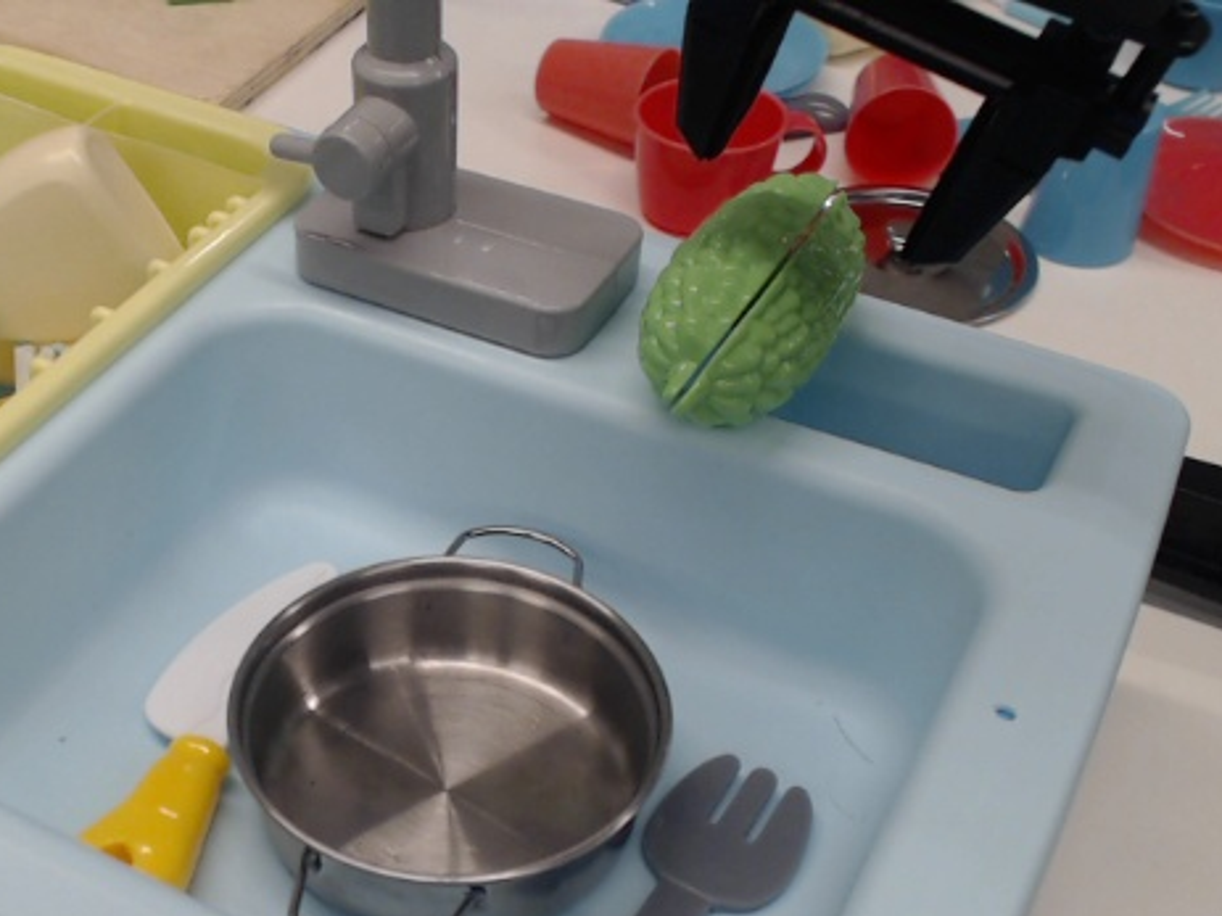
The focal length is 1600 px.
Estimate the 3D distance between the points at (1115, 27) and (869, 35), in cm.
4.7
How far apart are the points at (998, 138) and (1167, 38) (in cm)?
3.4
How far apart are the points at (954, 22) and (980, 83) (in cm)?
1.3
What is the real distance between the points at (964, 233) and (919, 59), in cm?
3.8
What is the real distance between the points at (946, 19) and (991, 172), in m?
0.031
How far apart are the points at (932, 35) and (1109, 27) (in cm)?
3.4
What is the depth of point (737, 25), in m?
0.325
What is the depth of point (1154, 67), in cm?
30.3
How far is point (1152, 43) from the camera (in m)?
0.296
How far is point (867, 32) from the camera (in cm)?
32.4
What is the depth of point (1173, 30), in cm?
29.6
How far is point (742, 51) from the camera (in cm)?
32.9
